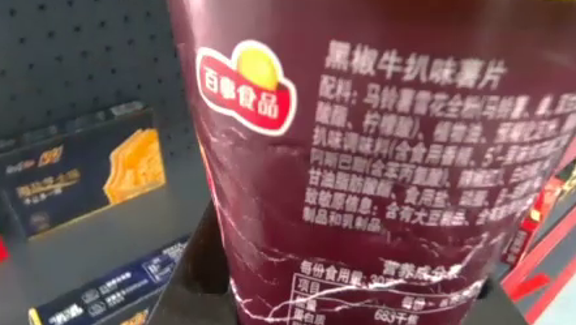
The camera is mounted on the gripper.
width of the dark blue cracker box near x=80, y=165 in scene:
10 centimetres
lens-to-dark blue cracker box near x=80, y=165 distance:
44 centimetres
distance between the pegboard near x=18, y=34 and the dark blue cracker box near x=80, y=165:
13 centimetres
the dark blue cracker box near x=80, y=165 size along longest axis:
16 centimetres
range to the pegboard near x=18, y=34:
38 centimetres
